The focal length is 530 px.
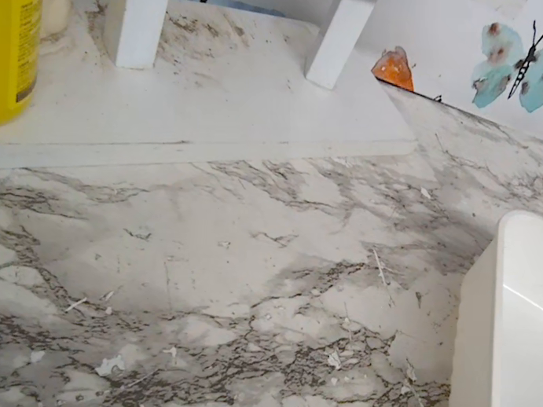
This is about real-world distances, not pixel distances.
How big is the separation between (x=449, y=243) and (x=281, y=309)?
0.566 feet

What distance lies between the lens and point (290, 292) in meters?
0.32

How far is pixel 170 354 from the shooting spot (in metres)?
0.27

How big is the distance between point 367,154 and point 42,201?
9.54 inches

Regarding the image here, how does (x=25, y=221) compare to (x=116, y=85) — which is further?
(x=116, y=85)

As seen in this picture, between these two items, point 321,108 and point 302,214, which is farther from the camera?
point 321,108

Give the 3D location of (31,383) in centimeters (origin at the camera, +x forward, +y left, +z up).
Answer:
(23.8, 9.8, -7.2)

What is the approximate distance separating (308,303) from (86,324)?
12.1 centimetres

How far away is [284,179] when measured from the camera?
381 millimetres

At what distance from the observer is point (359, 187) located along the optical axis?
41.0 cm

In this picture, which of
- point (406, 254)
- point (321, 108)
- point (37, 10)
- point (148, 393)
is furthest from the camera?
point (321, 108)

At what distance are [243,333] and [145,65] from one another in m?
0.18

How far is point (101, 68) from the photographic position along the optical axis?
0.36m

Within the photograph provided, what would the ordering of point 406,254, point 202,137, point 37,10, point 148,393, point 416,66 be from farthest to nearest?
point 416,66
point 406,254
point 202,137
point 37,10
point 148,393

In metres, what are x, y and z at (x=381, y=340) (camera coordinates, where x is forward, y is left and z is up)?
(0.318, -0.070, -0.081)

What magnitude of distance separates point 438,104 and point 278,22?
0.19 metres

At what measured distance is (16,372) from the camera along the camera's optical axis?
0.784 feet

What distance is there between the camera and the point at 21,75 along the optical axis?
0.936ft

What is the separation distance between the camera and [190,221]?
325 mm

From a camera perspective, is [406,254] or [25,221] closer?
[25,221]

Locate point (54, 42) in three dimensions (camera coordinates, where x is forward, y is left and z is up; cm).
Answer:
(35.9, 12.3, 8.6)

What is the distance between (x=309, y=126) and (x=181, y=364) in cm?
20.6

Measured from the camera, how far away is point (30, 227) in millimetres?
287
